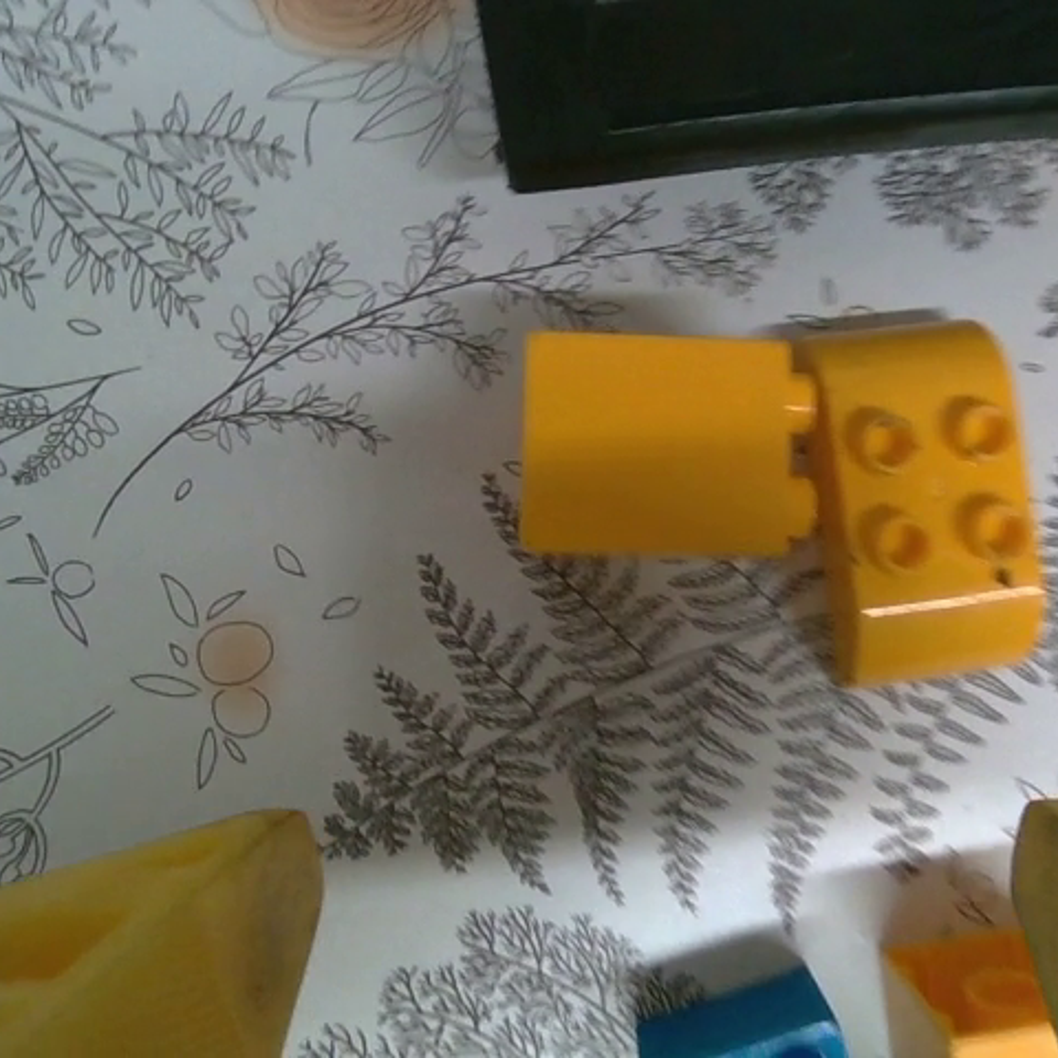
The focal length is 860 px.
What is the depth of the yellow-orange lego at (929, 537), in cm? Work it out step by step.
True span ≈ 5.7 cm
Endpoints: (905, 328), (945, 672)
Span in the image = √((945 - 905)² + (672 - 328)²) = 346 px
Distance = focal length × true span / span in the image = 860 × 5.7 / 346 = 14.2 cm
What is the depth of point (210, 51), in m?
0.154
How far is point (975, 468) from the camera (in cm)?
13.7
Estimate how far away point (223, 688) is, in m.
0.147
